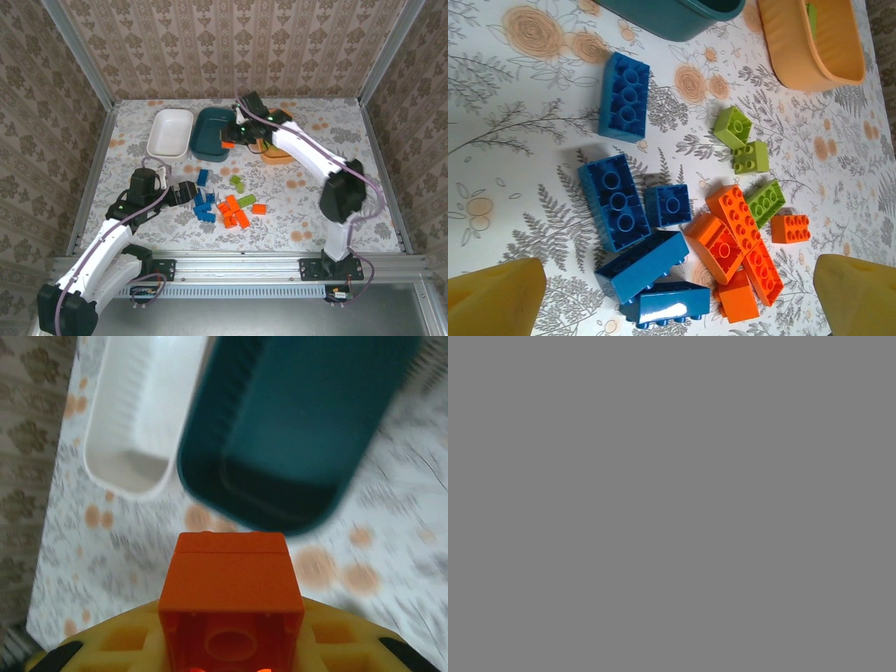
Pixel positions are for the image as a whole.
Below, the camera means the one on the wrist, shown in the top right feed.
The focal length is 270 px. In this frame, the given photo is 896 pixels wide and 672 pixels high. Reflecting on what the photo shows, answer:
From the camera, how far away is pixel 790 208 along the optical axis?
0.35m

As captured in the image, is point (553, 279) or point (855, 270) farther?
point (553, 279)

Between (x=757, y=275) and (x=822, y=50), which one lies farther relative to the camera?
(x=822, y=50)

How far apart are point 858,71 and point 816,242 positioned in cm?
26.4

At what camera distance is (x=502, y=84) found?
182 millimetres

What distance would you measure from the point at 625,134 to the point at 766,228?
20.6cm

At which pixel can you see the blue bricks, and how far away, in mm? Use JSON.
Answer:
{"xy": [614, 203], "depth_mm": 200}

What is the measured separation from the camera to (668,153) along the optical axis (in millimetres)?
253

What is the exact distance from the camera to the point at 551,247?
0.603ft

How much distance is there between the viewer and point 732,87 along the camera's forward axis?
32.2cm

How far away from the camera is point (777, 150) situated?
13.98 inches

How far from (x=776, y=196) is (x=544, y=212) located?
247mm

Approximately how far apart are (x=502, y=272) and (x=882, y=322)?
0.10 metres

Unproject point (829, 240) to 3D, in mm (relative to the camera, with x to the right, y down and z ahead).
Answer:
(227, 106, 397)

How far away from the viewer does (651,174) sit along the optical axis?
23.8 cm

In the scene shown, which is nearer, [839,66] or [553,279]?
[553,279]

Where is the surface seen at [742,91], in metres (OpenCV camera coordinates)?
(0.083, -0.094, 0.332)

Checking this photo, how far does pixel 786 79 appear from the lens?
37.1 centimetres
